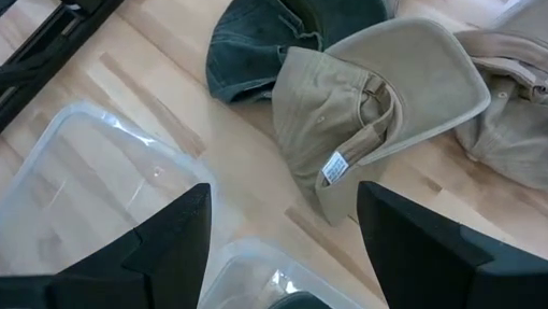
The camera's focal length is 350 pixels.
(1) The surface at (210, 76) closer than 300mm to the lens? True or false?
Solution: false
(2) What is the depth value of the surface at (280, 283), in mm?
Solution: 384mm
(3) The surface at (343, 308) closer than 750mm to the lens? True or false?
Solution: true
(4) Please identify which of the surface at (186, 17) and the surface at (378, 205) is nearest the camera.
Solution: the surface at (378, 205)
(5) how far apart the surface at (210, 76) and the surface at (378, 205)
In mm, please.
Solution: 390mm
